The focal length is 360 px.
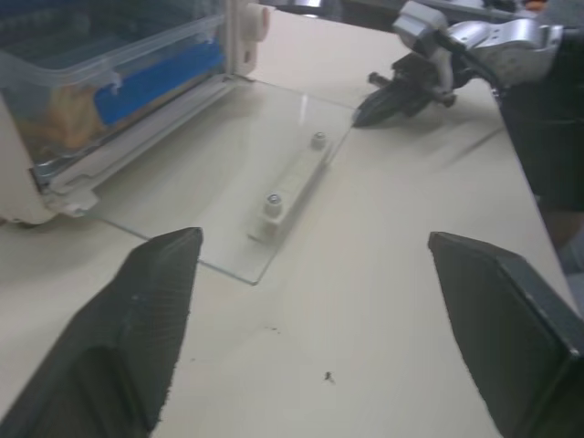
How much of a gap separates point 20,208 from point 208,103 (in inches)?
6.90

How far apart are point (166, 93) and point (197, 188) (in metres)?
0.08

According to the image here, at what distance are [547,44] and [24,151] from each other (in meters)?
0.47

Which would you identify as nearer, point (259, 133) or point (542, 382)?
point (542, 382)

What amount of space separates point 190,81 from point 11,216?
6.82 inches

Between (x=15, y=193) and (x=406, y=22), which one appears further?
(x=406, y=22)

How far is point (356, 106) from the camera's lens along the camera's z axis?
0.39m

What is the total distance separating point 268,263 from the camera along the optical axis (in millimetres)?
231

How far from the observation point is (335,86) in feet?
1.37

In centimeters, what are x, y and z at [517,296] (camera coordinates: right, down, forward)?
(4.1, 1.4, 6.5)

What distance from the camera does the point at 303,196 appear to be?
0.28 metres

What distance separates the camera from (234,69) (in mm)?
380

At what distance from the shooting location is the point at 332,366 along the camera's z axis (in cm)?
18.7

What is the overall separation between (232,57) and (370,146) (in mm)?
170

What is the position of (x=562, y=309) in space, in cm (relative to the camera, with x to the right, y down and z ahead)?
(4.7, 1.6, 6.2)

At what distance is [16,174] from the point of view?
19.9 cm

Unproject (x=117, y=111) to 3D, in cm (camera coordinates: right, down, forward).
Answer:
(-11.6, -7.2, 23.7)

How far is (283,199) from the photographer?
26.6cm

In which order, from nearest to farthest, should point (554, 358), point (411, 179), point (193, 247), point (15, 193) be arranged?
point (554, 358)
point (193, 247)
point (15, 193)
point (411, 179)

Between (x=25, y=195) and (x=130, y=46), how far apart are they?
0.12 m

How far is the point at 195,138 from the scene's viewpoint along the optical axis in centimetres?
31.9

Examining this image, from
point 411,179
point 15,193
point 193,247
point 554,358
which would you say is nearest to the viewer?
point 554,358
